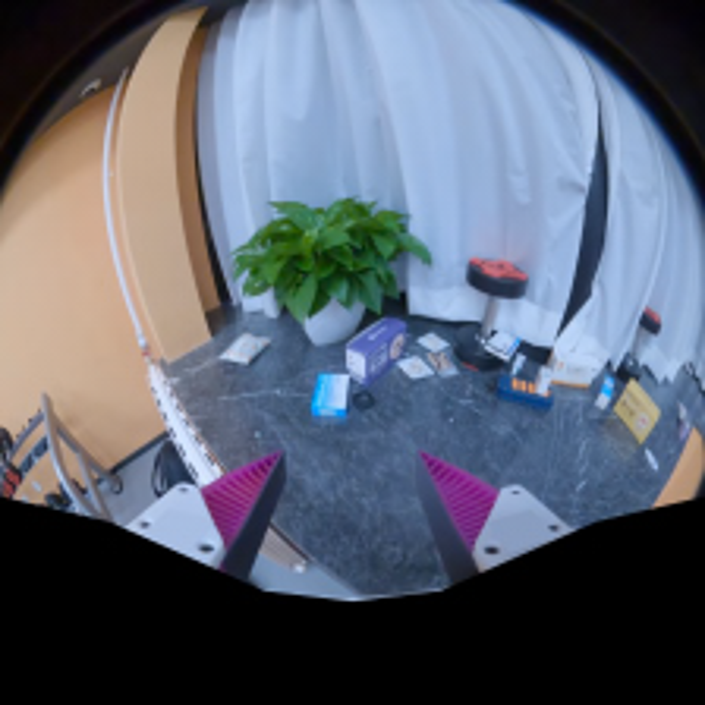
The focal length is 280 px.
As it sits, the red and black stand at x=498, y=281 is 26 cm tall.
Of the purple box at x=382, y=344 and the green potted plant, the green potted plant is taller.
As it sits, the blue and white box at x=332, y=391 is 3 cm tall.
